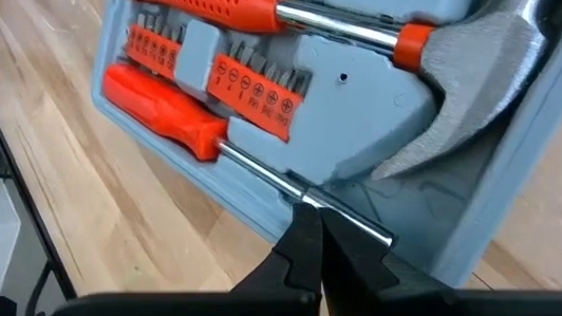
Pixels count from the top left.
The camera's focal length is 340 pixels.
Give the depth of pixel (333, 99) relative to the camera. 11.0 cm
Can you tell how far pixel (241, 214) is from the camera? 13.3 cm
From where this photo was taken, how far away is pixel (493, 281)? 10.2 cm
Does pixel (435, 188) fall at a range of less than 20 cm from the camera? yes
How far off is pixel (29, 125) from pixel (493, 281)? 37.9 cm
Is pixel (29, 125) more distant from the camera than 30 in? no
